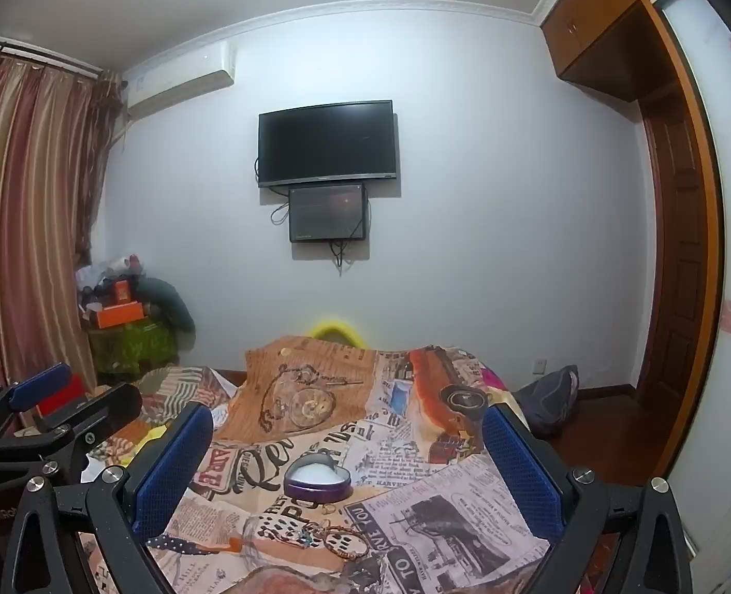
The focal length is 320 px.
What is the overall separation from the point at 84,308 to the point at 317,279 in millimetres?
1431

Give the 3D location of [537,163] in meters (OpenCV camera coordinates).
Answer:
(0.955, -0.746, 1.478)

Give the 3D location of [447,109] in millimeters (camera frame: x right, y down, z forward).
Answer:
(452, -1017, 1477)

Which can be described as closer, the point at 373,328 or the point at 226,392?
the point at 226,392

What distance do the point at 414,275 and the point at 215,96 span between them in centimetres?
164.1

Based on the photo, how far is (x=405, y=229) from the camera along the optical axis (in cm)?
160.5

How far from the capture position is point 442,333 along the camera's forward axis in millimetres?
1680

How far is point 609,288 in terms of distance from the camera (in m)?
1.544

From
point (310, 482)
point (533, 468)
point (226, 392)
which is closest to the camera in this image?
point (533, 468)

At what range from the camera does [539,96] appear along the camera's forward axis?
1399 millimetres

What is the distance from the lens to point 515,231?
1.555 metres

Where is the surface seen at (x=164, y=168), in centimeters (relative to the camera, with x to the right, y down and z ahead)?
(-126.4, -85.3, 163.4)

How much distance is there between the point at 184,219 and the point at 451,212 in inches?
60.25

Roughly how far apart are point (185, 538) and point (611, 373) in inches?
92.19

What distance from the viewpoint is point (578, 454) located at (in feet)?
3.931

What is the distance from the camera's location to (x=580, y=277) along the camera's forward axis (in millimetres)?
1556

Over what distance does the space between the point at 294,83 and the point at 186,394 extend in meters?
1.700

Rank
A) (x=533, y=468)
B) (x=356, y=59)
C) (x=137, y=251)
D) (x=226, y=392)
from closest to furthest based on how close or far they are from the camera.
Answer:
(x=533, y=468)
(x=226, y=392)
(x=356, y=59)
(x=137, y=251)

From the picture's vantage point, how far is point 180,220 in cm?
168.0

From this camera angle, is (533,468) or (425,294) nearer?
(533,468)

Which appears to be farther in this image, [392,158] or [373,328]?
[373,328]

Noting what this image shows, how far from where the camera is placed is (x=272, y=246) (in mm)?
1671

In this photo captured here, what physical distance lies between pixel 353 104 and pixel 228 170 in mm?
790
